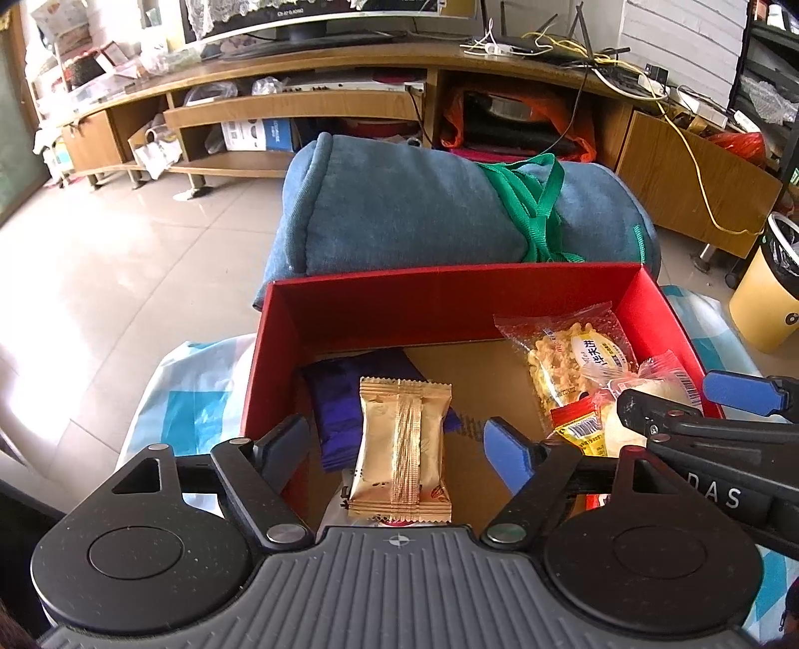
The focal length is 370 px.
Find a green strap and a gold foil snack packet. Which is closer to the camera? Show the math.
Green strap: at (528, 201), depth ≈ 30.9 cm
Gold foil snack packet: at (398, 483), depth ≈ 17.5 cm
Comparison: 17.5 < 30.9
Answer: gold foil snack packet
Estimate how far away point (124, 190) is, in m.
1.084
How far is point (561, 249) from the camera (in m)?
0.300
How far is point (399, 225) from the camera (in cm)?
25.8
